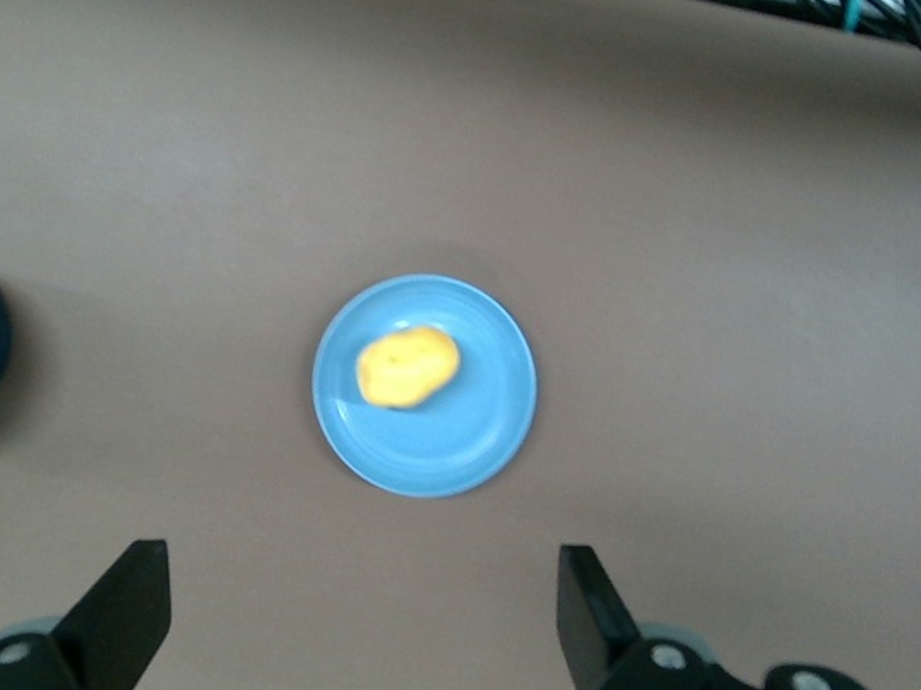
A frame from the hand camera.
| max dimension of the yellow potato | 8.9 centimetres |
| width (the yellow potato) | 6.2 centimetres |
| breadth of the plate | 20.3 centimetres |
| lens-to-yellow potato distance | 56.7 centimetres |
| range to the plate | 61.2 centimetres |
